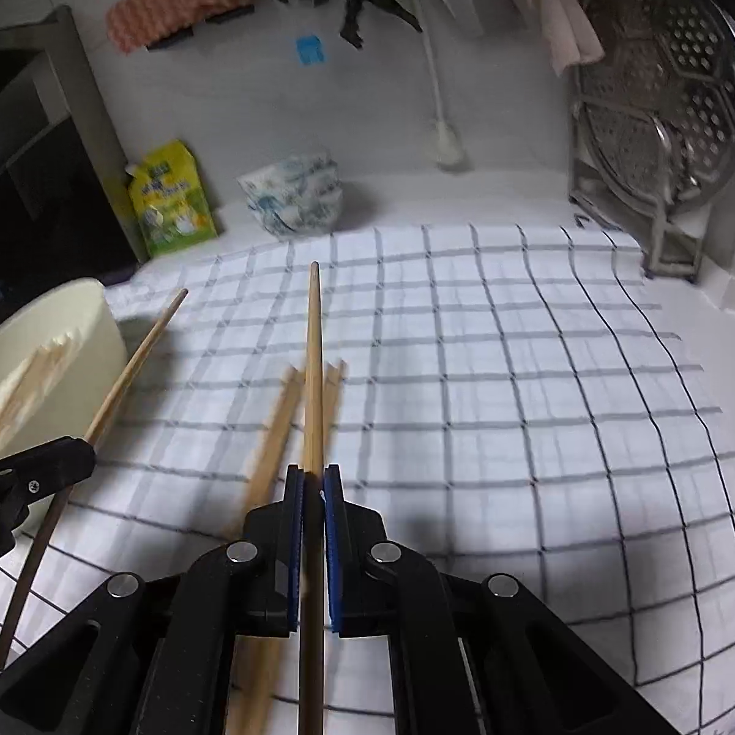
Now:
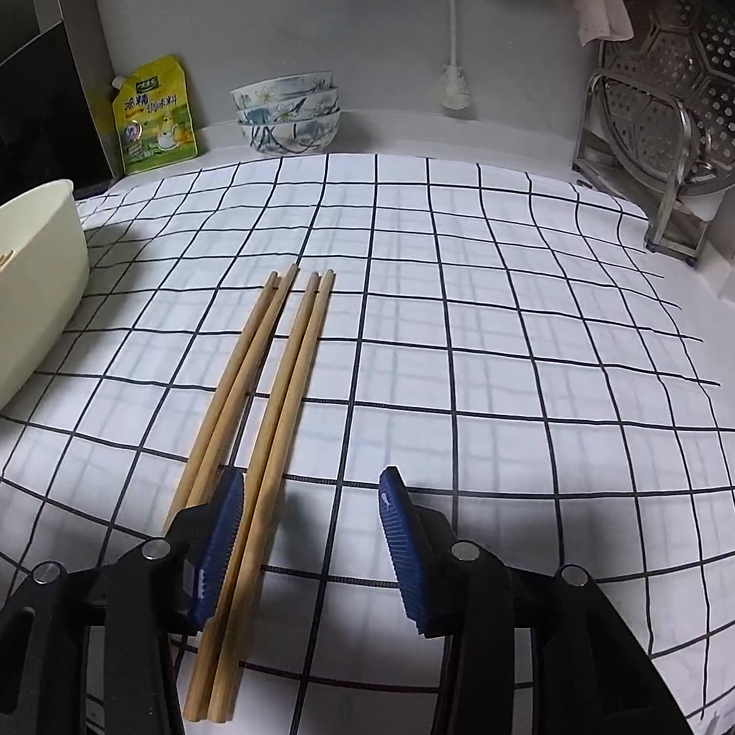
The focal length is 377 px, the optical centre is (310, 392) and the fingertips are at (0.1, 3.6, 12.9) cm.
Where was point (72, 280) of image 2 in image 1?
[112, 373]
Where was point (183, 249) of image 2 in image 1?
[208, 342]
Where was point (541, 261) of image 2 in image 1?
[536, 319]
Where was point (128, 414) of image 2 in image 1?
[174, 501]
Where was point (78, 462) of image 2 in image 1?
[135, 541]
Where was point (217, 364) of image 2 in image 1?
[246, 456]
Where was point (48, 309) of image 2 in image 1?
[93, 404]
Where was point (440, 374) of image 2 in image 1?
[438, 451]
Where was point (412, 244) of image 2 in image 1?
[414, 321]
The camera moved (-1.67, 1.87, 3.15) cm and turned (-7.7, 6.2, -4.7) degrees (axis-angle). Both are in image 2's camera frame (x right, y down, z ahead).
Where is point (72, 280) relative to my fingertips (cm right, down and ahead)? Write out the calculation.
Match in image 1: (112, 373)
Lens distortion: too large to triangulate
Depth by eye ~ 22.0 cm
Right of the camera ~ -16.9 cm
Down from the camera ~ -7.9 cm
Offset = (right, down, depth) - fingertips = (-16.9, -7.9, 22.0) - (0.1, 3.6, 12.9) = (-17.0, -11.5, 9.1) cm
Would the fingertips close on that exact spot? no
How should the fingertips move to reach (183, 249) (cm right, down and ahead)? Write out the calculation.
Match in image 1: (208, 342)
Lens distortion: too large to triangulate
Depth by eye ~ 27.1 cm
Right of the camera ~ -10.1 cm
Down from the camera ~ -11.3 cm
Offset = (right, down, depth) - fingertips = (-10.1, -11.3, 27.1) - (0.1, 3.6, 12.9) = (-10.2, -14.9, 14.2) cm
Would the fingertips close on that exact spot? no
